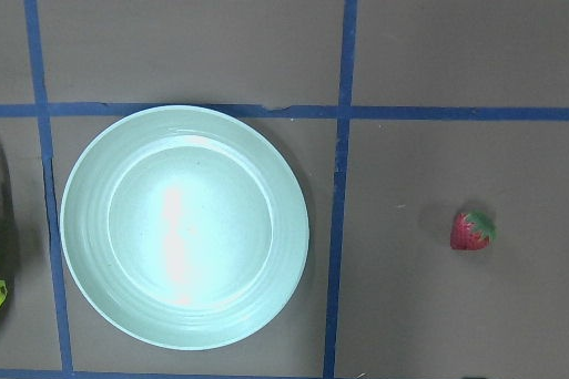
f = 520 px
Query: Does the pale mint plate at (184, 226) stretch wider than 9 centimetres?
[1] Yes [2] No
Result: 1
